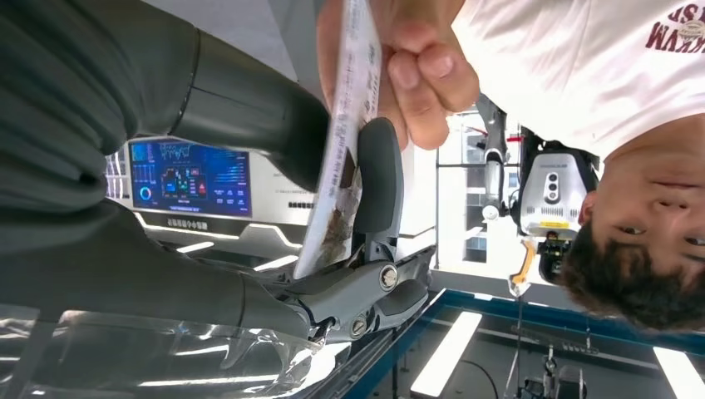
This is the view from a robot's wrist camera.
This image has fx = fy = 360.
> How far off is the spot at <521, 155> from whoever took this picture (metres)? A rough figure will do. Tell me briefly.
Approximately 1.8 metres.
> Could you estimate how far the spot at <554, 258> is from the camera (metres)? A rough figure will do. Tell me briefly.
Somewhere near 1.7 metres.
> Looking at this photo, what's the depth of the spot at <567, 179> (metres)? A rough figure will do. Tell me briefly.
About 1.6 metres.
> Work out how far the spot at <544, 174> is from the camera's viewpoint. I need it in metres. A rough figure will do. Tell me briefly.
Approximately 1.6 metres.
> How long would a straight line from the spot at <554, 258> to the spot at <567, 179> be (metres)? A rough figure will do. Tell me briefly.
Approximately 0.4 metres.
